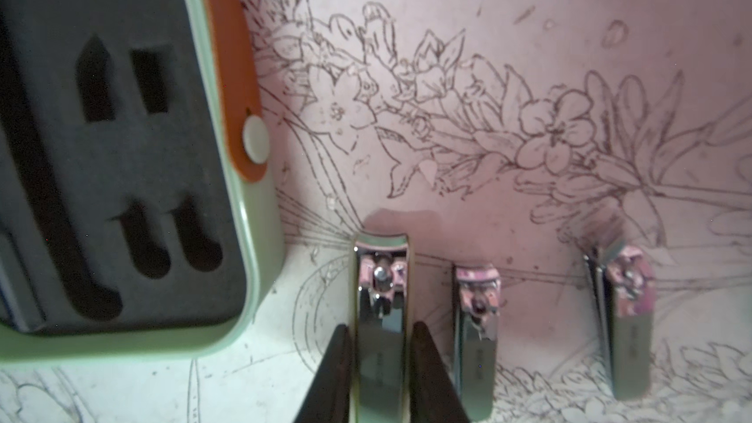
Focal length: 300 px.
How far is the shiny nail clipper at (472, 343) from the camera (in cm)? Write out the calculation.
Real size ≈ 1.2 cm
Endpoints: (454, 343), (496, 343)
Apparent size = 496 - 454 = 42 px
Distance = focal length * real size / apparent size = 300 * 1.2 / 42 = 8.6 cm
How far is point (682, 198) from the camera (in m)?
0.09
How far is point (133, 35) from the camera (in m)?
0.07
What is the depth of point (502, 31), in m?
0.08
